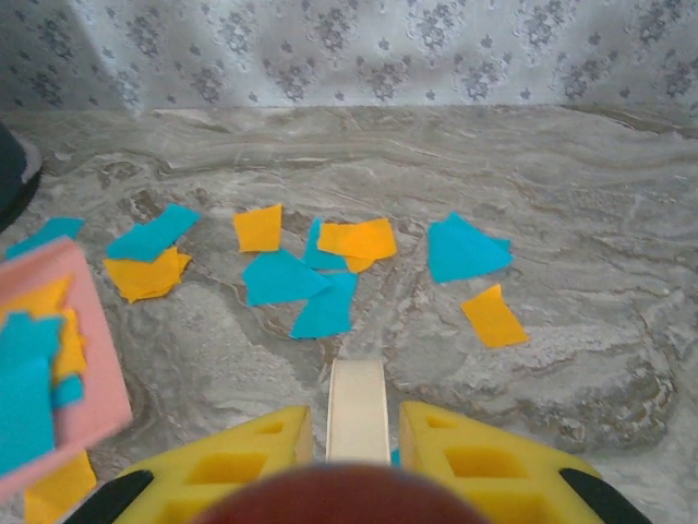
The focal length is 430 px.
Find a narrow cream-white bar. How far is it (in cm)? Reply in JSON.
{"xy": [357, 415], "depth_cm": 10.1}
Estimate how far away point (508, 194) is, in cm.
44.0
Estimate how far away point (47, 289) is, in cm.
25.8
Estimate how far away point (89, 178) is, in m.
0.51
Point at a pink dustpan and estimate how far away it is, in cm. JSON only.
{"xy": [85, 423], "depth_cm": 20.4}
